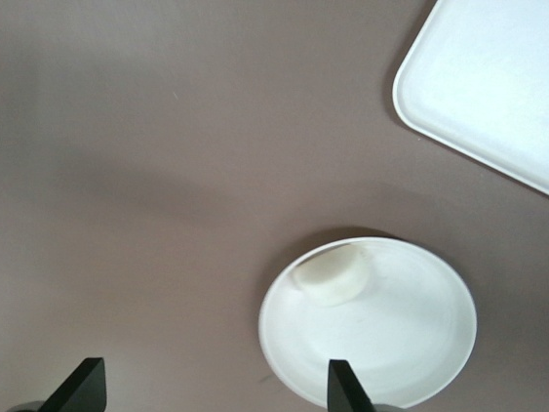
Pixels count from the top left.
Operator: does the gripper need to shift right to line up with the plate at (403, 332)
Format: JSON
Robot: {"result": true}
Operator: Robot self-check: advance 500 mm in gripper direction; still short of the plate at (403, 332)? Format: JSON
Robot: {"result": false}
